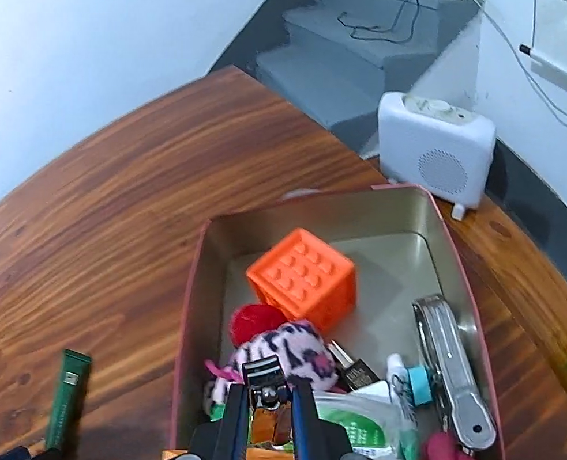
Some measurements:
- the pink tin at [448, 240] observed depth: 21.8 centimetres
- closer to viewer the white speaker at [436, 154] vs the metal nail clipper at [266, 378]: The metal nail clipper
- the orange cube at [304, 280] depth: 22.7 centimetres
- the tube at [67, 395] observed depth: 24.4 centimetres
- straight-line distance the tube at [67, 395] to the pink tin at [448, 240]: 33.0 centimetres
